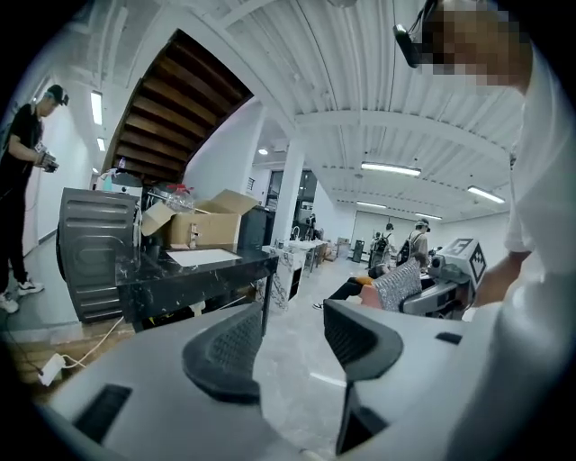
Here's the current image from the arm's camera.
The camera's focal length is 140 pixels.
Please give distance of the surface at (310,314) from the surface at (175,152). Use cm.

331.0 centimetres

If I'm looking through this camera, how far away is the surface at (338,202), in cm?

495.4 centimetres

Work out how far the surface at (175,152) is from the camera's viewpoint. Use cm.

166.8 centimetres

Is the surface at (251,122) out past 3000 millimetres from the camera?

no

